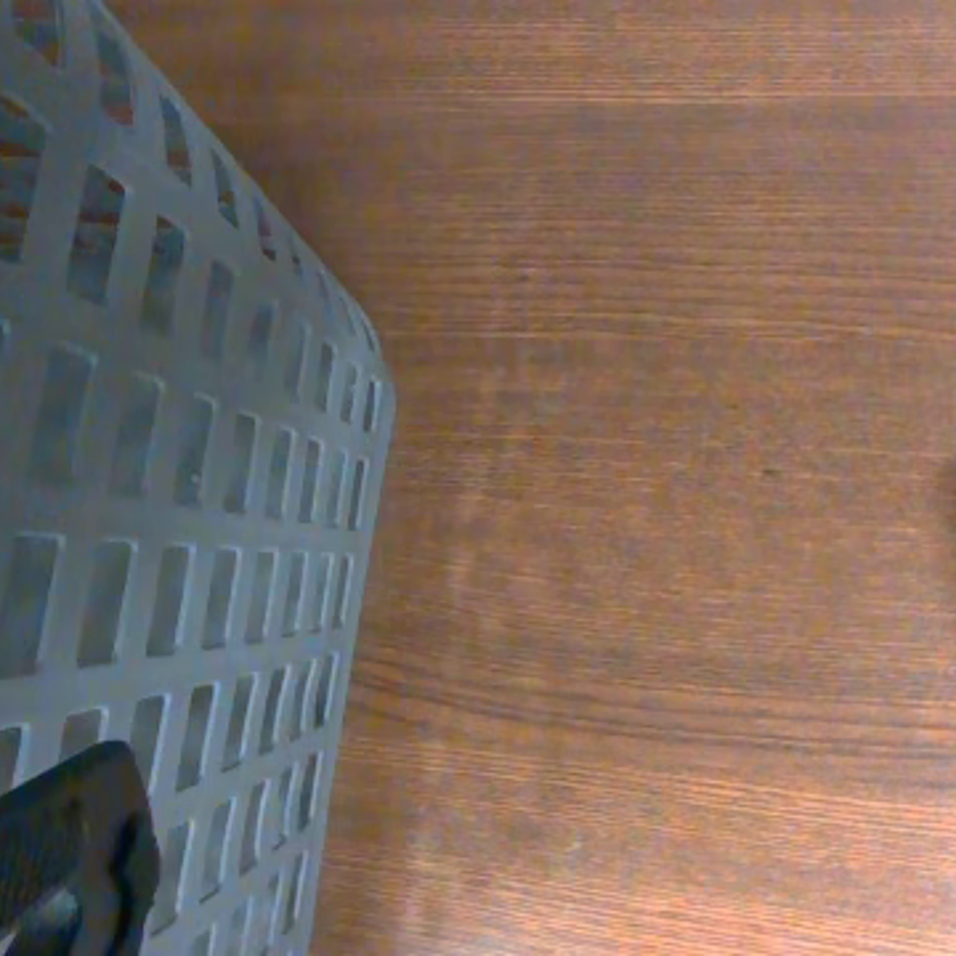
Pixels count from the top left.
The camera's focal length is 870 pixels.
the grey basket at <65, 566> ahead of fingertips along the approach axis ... 7.6 centimetres
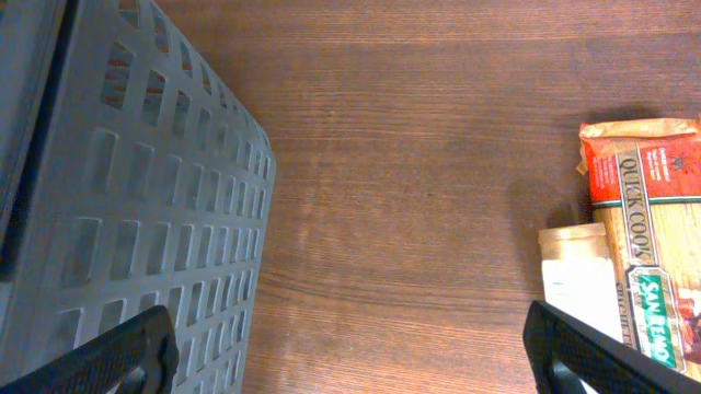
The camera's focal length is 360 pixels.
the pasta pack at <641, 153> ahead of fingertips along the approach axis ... 20.4 centimetres
